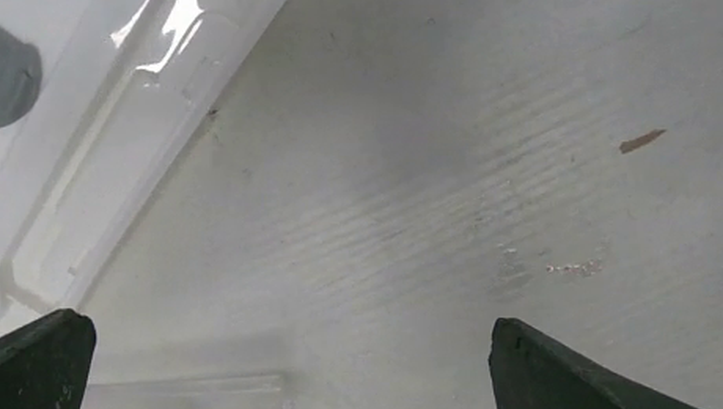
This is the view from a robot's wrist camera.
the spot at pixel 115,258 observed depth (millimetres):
219
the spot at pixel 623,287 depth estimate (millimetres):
220
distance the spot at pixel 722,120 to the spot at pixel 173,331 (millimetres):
181
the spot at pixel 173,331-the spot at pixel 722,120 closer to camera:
spot at pixel 722,120
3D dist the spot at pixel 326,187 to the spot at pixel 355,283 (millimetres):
34
